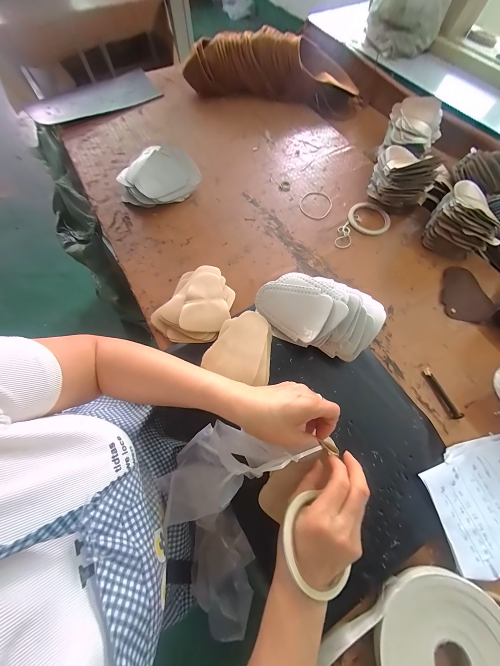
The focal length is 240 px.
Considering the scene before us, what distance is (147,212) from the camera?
0.545 meters

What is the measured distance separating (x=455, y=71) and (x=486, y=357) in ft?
3.340

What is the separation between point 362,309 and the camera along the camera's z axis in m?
0.375

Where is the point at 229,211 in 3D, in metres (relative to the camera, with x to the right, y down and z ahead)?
(-0.049, -0.284, 0.565)

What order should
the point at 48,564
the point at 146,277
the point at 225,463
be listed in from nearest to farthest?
the point at 48,564 < the point at 225,463 < the point at 146,277

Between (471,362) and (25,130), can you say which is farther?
(25,130)

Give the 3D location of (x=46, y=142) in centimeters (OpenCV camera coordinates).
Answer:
(-54.7, -51.2, 65.3)

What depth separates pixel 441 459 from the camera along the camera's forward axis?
357 mm

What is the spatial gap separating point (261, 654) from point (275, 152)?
88.7 cm

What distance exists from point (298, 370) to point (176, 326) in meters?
0.217

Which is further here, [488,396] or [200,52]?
[200,52]

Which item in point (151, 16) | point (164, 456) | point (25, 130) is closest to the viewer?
point (164, 456)

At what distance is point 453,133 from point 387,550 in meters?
0.936

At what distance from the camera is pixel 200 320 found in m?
0.417

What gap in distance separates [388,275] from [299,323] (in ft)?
0.842

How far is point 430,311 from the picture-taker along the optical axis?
47.4 centimetres

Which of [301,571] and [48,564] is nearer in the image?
[48,564]

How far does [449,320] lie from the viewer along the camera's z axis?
466mm

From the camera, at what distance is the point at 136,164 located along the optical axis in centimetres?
54.1

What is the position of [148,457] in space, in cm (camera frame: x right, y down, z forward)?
(-16.0, 19.6, 38.2)

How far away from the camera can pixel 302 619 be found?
0.233 metres

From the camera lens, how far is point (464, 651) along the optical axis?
0.915ft

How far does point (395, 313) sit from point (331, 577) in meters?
0.412
